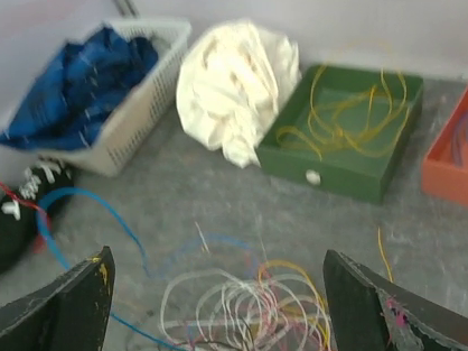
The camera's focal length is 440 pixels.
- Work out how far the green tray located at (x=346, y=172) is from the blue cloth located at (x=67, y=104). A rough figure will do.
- 421 millimetres.
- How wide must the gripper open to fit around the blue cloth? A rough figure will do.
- 120 millimetres.
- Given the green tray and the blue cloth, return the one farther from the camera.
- The blue cloth.
